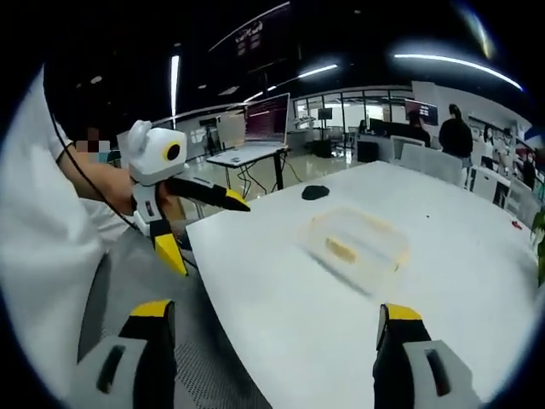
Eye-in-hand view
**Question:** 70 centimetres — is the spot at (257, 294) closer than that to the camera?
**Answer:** Yes

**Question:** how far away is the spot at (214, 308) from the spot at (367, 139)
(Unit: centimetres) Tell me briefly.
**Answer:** 444.7 centimetres or so.

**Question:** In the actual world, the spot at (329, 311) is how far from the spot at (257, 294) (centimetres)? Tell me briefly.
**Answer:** 12.3 centimetres

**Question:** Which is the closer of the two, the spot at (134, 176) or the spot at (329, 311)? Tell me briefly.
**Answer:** the spot at (134, 176)

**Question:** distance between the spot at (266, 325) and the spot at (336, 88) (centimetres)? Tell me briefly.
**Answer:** Approximately 585.5 centimetres.

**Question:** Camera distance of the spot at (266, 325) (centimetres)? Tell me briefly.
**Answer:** About 23.1 centimetres.

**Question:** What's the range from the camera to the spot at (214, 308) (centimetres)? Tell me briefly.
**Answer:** Maybe 28.1 centimetres.

